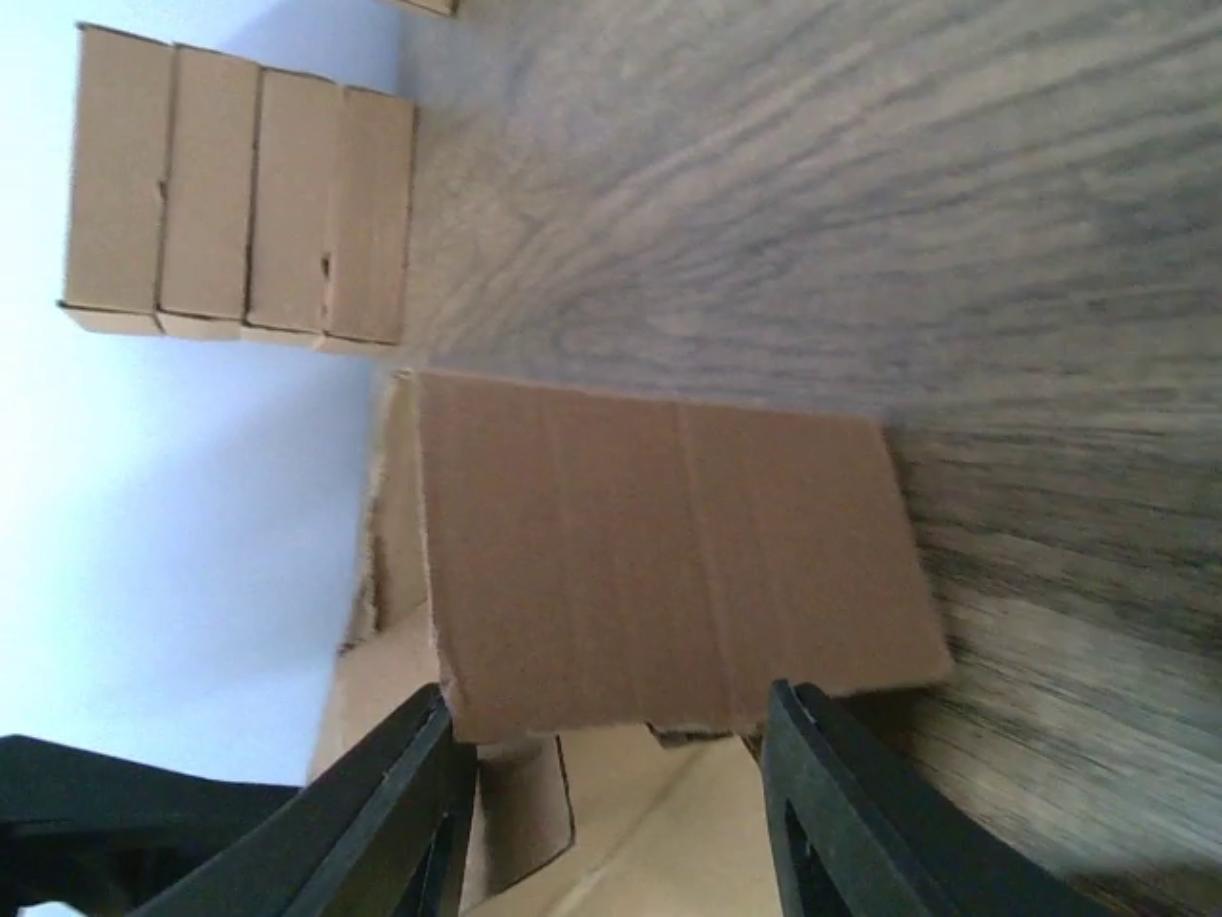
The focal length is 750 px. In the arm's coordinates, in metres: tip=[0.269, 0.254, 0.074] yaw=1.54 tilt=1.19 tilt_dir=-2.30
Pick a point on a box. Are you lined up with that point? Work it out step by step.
Box: at (587, 558)
Where the gripper would land if it went straight down: (619, 727)
Error right in the image ≈ -0.001 m
Error up in the image ≈ 0.022 m
Image right, in the arm's axes = (cos(yaw), sin(yaw)) = (cos(1.54), sin(1.54)) = (0.031, 1.000)
Image up, in the arm's axes = (-sin(yaw), cos(yaw)) = (-1.000, 0.031)
Move = error right × image right + error up × image up = -0.001 × (0.031, 1.000) + 0.022 × (-1.000, 0.031) = (-0.022, 0.000) m
Target = tip + move = (0.269, 0.254) + (-0.022, 0.000) = (0.247, 0.254) m
Length of the move = √((-0.022)² + 0.000²) = 0.022 m
Lined up (within 0.02 m)? 0.022 ≥ 0.02, so no
